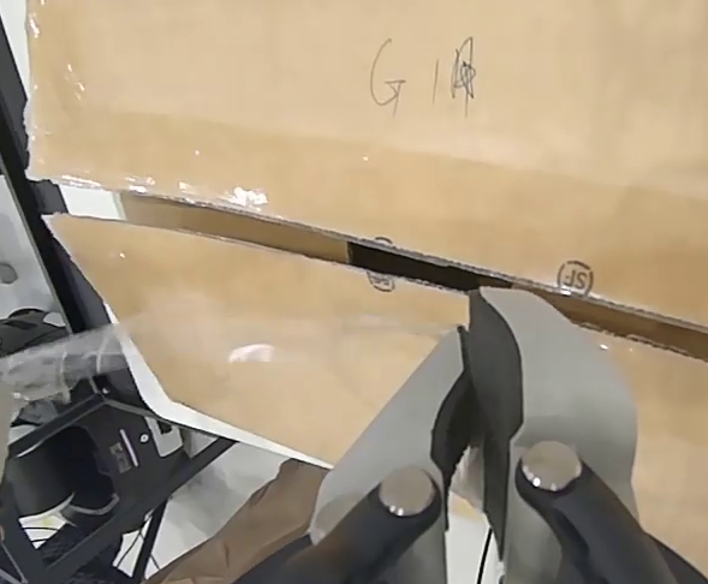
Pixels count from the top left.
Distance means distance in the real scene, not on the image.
| measured distance the spot at 370,216 to the spot at 516,266 | 5.1 centimeters. |
| measured distance the spot at 602,177 to the spot at 123,177 | 18.4 centimeters. |
| measured distance the spot at 317,325 to the spot at 554,133 | 11.4 centimeters. |
| the spot at 123,177 depth estimate | 24.7 centimeters. |
| the spot at 370,216 vs the spot at 602,177 farther | The spot at 370,216. |
| distance to the spot at 317,325 minus distance to the spot at 516,266 | 6.3 centimeters. |
| distance camera to the spot at 554,133 | 14.2 centimeters. |
| the spot at 546,361 distance from lens | 8.8 centimeters. |
